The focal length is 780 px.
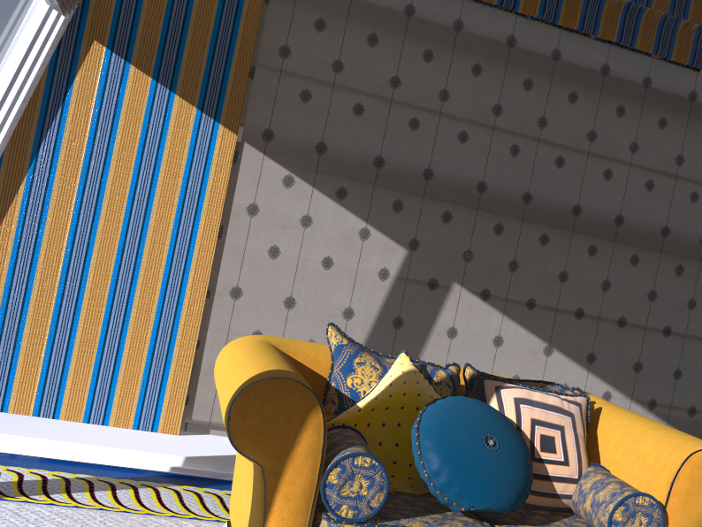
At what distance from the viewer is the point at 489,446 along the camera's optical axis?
8.62ft

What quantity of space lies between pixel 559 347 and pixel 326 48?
2.31 metres

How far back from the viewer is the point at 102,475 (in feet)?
12.3

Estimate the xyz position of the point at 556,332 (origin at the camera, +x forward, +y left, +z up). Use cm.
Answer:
(489, -130, -43)

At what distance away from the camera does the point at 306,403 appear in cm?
237

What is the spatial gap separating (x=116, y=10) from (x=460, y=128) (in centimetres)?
202

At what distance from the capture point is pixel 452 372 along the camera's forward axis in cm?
310

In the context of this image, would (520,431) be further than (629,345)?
No

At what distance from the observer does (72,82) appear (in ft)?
13.6

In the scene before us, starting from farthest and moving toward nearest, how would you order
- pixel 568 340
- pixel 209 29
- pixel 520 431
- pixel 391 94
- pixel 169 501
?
pixel 568 340, pixel 391 94, pixel 209 29, pixel 169 501, pixel 520 431

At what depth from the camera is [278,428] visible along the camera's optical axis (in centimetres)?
235

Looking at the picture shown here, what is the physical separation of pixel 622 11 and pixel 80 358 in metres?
3.79

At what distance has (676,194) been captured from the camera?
199 inches

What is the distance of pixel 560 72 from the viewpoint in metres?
4.83

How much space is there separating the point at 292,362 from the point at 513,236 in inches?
83.9

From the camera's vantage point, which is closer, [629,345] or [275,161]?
[275,161]

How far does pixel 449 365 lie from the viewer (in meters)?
3.16

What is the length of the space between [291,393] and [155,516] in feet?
4.30

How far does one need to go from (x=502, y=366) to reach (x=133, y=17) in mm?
2912

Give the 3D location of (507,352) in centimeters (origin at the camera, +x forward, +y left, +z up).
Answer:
(482, -97, -55)

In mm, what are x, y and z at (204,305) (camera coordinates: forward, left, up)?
(4473, 826, -238)

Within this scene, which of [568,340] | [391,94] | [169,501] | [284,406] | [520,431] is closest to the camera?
[284,406]

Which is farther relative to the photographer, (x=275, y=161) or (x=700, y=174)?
(x=700, y=174)
